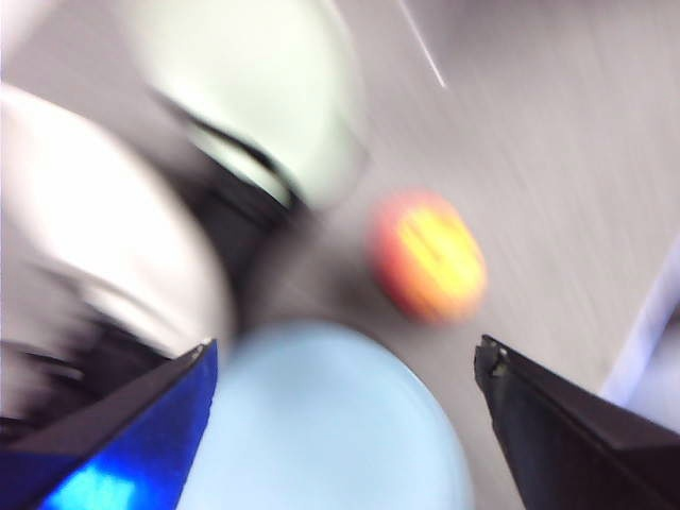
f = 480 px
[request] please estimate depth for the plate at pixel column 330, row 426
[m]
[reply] 0.349
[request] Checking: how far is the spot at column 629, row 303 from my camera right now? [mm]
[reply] 336
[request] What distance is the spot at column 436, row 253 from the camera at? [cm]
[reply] 33.2
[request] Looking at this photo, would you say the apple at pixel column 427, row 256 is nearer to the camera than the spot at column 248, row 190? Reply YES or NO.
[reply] YES
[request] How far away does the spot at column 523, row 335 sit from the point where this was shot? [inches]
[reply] 13.6
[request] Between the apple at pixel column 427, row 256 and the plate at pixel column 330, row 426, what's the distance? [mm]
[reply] 141
